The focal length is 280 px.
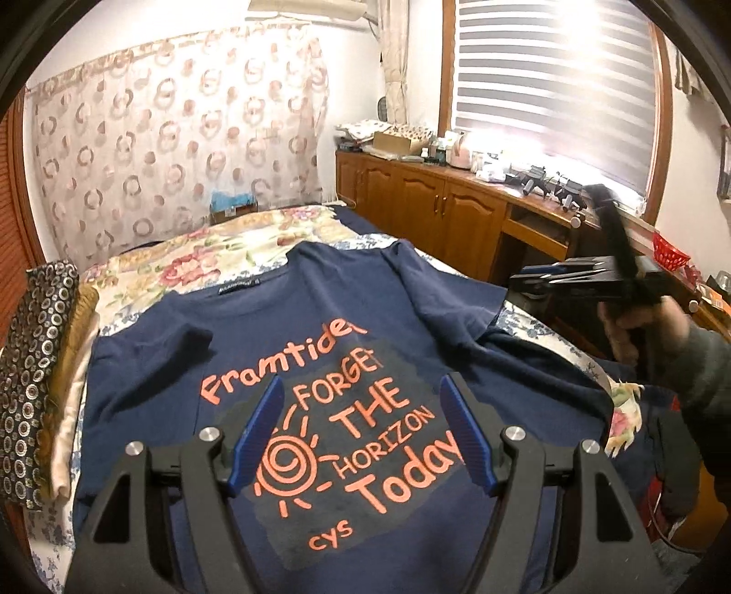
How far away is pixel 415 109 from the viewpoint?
1765mm

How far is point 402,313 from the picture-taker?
32.5cm

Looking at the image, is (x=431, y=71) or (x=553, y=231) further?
(x=431, y=71)

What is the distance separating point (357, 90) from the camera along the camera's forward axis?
185.9cm

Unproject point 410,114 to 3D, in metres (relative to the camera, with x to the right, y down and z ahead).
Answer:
(0.383, -1.480, 1.815)

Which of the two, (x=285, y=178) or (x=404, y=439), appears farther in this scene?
(x=285, y=178)

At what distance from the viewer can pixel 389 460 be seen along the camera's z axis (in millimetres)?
185

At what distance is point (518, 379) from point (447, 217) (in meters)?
1.360

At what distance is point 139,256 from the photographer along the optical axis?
1.006 m

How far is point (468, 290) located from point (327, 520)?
0.317 m

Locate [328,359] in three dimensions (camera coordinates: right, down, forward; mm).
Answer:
(-33, 54, 265)

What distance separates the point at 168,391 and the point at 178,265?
3.191ft

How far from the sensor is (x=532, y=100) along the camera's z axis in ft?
3.602

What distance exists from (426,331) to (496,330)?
0.080 m

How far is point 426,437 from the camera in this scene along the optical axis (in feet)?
0.652

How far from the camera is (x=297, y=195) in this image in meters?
2.079

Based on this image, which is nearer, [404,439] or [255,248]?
[404,439]

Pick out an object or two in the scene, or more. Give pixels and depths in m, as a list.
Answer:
- shirt (320, 357): 0.268 m
- wooden cabinet (434, 201): 1.481 m
- curtain (174, 151): 1.385 m
- bed (256, 242): 1.126 m
